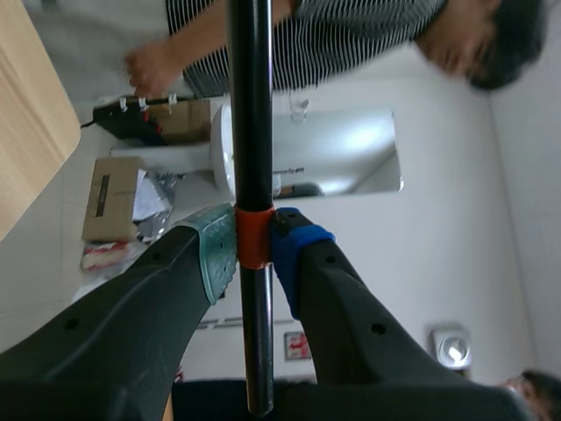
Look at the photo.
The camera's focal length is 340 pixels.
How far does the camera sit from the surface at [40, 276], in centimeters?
148.1 centimeters
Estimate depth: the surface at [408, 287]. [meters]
2.328 meters
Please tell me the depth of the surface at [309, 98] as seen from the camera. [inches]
97.6 inches
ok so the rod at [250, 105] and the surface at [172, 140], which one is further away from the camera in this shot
the surface at [172, 140]
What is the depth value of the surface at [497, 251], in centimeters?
235.7 centimeters
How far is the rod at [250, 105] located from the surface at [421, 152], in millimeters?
2554 millimeters
